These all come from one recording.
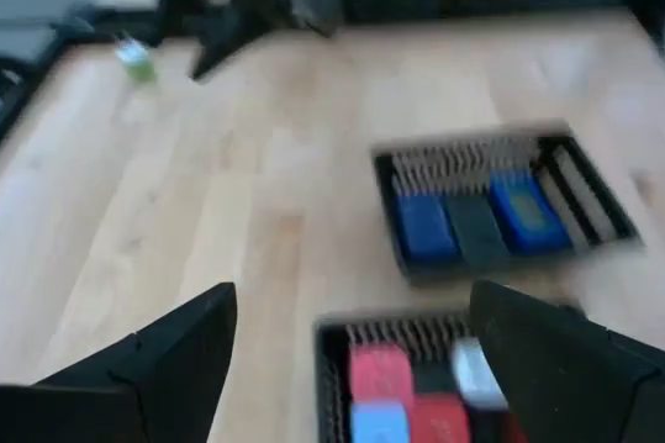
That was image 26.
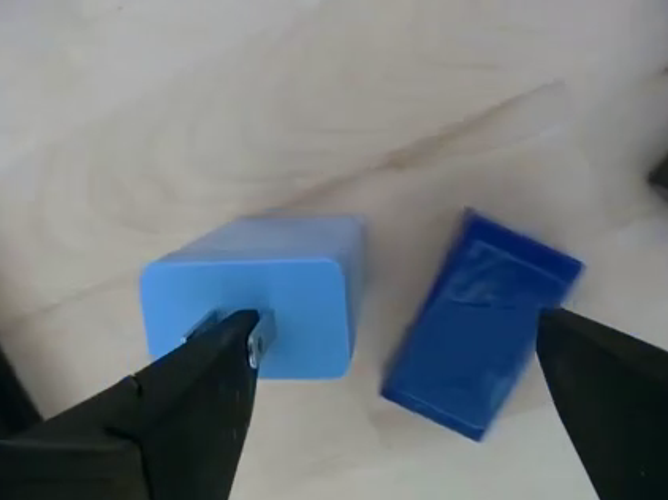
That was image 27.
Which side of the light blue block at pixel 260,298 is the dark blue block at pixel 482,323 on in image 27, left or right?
right
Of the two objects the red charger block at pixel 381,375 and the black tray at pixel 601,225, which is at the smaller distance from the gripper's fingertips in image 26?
red charger block
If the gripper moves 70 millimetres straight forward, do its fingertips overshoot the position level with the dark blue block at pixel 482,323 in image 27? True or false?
True.
